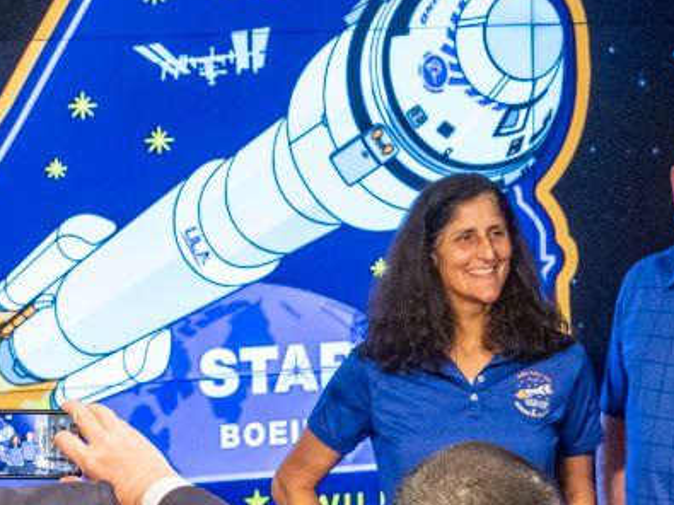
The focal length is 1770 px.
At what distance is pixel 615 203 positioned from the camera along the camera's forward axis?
164 inches

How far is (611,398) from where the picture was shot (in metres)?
4.16

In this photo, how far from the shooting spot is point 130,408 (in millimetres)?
4142

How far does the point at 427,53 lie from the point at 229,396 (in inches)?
36.4

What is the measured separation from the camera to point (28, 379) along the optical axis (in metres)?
4.12

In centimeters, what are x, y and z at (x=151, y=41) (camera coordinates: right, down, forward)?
(-42, -47, 411)

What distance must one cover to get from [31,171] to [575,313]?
4.22 feet

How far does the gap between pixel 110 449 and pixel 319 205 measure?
1.80 meters

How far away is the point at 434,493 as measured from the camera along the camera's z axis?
1956 millimetres

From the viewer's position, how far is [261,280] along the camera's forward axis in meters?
4.17

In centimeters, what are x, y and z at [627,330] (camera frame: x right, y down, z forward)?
(68, 18, 415)

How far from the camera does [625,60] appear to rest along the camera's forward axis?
4.18 metres

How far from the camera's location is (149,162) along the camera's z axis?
13.5 ft

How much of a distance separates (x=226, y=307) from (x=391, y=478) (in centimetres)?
56

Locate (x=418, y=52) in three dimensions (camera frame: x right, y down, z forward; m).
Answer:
(0.19, -0.47, 4.18)

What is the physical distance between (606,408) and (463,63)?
883 millimetres

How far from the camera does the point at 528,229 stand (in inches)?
163

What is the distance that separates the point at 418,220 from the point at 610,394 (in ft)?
2.05
